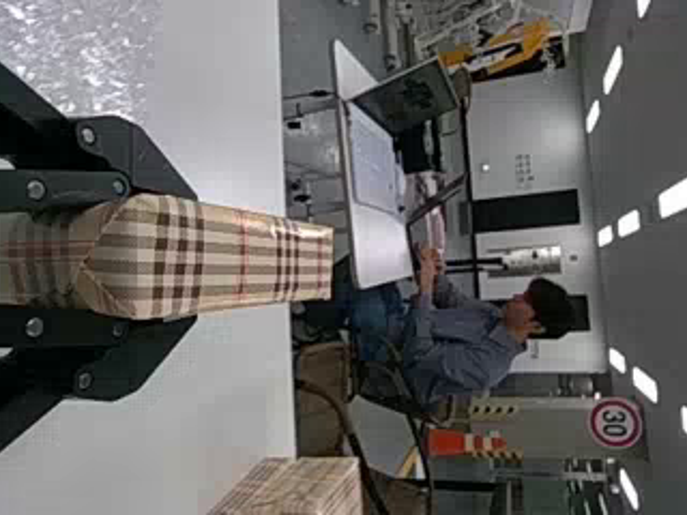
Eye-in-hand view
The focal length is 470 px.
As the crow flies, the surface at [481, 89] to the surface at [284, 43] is twenty feet.
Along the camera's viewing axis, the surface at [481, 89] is twenty-five feet out.
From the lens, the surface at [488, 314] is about six feet away.
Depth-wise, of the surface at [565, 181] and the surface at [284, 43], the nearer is the surface at [284, 43].
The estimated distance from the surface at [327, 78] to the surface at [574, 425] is sixteen feet.
